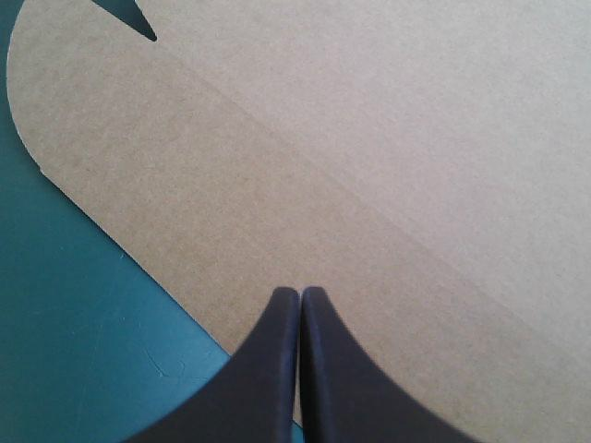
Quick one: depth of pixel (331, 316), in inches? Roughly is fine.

That's 4 inches.

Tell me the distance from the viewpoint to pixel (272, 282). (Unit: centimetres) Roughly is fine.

Maybe 24 centimetres.

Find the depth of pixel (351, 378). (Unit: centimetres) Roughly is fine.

I'd say 8 centimetres.

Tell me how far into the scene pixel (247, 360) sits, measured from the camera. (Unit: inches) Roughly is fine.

The depth is 3 inches.

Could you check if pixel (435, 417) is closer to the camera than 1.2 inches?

No.

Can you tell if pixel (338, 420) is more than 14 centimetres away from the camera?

No.

